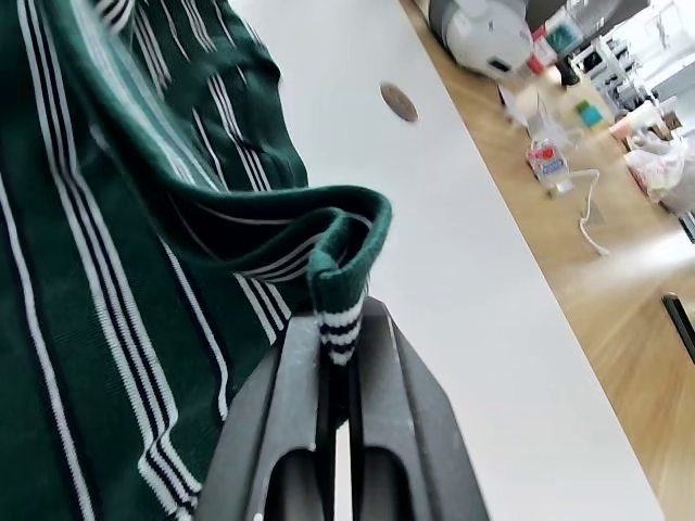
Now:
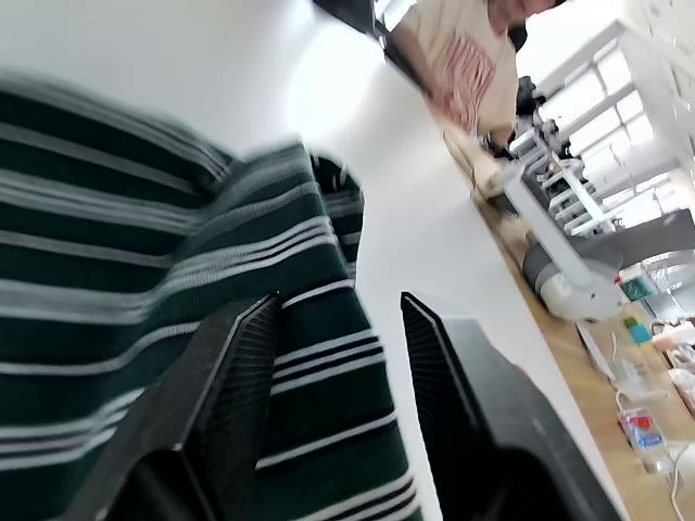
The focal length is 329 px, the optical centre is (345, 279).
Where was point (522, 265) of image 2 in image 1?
[428, 16]
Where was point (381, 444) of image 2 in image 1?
moved
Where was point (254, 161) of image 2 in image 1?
out of view
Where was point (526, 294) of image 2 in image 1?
[427, 43]
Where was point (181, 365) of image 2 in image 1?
on the gripper
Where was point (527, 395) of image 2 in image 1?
on the gripper
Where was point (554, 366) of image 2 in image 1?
[447, 100]
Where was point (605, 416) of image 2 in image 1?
[506, 150]
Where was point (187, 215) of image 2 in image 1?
out of view
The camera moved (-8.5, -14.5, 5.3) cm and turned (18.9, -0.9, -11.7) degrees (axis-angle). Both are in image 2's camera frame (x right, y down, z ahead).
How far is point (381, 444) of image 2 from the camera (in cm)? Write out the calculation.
Same point in image 1: it moved, so can't triangulate
Depth by eye ≈ 9.5 cm
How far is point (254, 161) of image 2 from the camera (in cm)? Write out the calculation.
Same point in image 1: out of view, so can't triangulate
Depth by eye ≈ 15.3 cm
